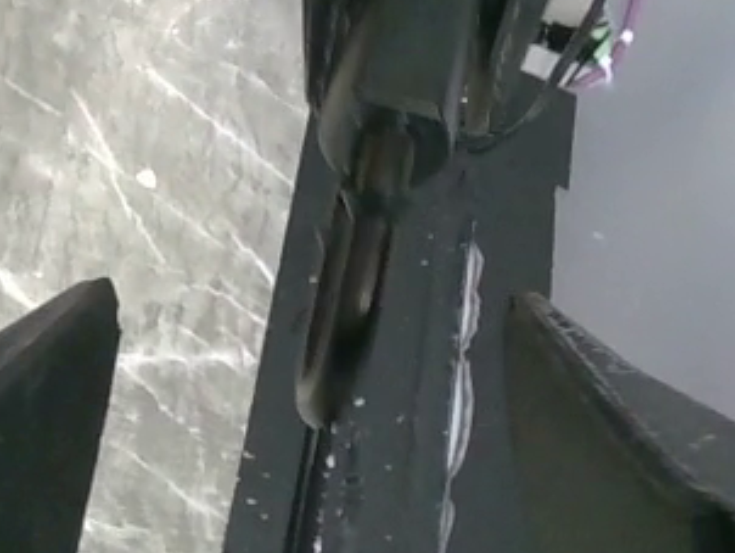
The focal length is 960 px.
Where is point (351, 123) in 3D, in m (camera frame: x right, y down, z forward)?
(-0.003, -0.027, 0.164)

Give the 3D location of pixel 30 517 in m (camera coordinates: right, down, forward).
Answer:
(-0.039, 0.028, 0.112)

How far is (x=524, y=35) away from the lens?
183 mm

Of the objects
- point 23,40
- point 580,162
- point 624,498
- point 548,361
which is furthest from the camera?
point 580,162

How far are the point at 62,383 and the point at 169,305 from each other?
1.055ft

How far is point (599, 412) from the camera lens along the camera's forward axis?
9.8 centimetres

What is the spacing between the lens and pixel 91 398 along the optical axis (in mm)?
136

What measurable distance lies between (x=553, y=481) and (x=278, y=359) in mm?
345

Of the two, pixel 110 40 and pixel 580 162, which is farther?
pixel 580 162

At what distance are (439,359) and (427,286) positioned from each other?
38 mm

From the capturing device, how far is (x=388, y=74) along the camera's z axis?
0.160m

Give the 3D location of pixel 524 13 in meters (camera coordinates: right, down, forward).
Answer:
(0.030, -0.050, 0.179)

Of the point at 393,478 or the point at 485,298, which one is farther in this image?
the point at 485,298

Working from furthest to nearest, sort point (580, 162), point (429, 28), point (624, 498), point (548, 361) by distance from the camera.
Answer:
point (580, 162) → point (429, 28) → point (548, 361) → point (624, 498)

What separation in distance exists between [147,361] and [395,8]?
0.974ft

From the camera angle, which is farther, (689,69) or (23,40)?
(689,69)

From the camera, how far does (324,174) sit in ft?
1.617

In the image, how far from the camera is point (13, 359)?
0.356 ft

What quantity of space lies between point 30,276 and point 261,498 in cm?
14.2

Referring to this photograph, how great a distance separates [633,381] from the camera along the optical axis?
0.353ft

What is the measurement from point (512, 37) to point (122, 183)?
29.8 cm

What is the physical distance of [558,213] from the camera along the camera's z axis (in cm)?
54.6

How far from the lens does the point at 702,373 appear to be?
0.561m
